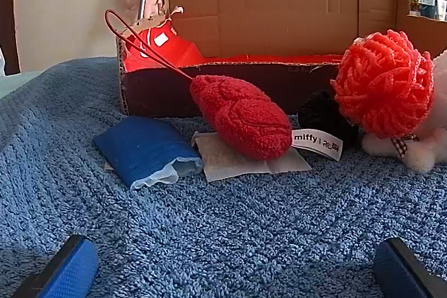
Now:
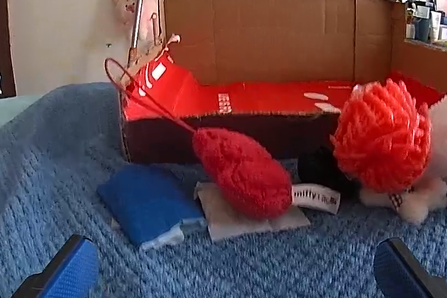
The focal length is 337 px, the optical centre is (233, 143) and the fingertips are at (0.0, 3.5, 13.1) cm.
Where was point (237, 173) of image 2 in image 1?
[234, 110]
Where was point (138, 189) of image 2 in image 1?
[135, 136]
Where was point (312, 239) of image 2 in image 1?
[313, 182]
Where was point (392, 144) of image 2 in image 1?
[394, 80]
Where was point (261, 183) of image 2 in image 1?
[259, 121]
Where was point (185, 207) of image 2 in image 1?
[181, 150]
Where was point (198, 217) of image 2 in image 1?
[194, 157]
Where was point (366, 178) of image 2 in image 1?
[368, 121]
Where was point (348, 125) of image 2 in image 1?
[349, 70]
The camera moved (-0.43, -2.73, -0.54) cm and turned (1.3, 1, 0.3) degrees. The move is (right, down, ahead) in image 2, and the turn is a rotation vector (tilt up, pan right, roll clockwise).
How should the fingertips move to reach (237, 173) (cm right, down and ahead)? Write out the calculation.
Match in image 1: (234, 110)
Lens distortion: small
With the camera's turn undone = (234, 110) rotated by (-1.3, -1, -0.3) degrees = (228, 118)
Parallax in y = 118 − 173 = -55 px
Pixels from centre = 118 − 143 = -25 px
Depth = (focal length × move down − pixels from centre × move ahead) / parallax = (337 × (-2.73) − (-25) × (-0.54)) / (-55) = (-920.01 − 13.5) / (-55) = -933.51 / (-55) = 17.0 cm
Right of the camera = (x − centre x) × depth / focal length = (237 − 233) × 17.0 / 337 = 0.2 cm
Down from the camera = (y − centre y) × depth / focal length = (173 − 143) × 17.0 / 337 = 1.5 cm
Offset = (right, down, depth) − fingertips = (0.2, 1.5, 17.0) − (0.0, 3.5, 13.1) = (0.2, -2.0, 3.9) cm
Between the fingers? no
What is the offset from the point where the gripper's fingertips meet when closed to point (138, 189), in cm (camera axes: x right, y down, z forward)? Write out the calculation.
Match in image 1: (135, 136)
Lens distortion: small
With the camera's turn undone = (135, 136) rotated by (-1.3, -1, -0.3) degrees = (129, 144)
Parallax in y = 144 − 189 = -45 px
Pixels from centre = 144 − 143 = 1 px
Depth = (focal length × move down − pixels from centre × move ahead) / parallax = (337 × (-2.73) − 1 × (-0.54)) / (-45) = (-920.01 − (-0.54)) / (-45) = -919.47 / (-45) = 20.4 cm
Right of the camera ≈ -5.9 cm
Down from the camera ≈ 2.8 cm
Offset = (right, down, depth) − fingertips = (-5.9, 2.8, 20.4) − (0.0, 3.5, 13.1) = (-5.9, -0.7, 7.3) cm
Between the fingers? no
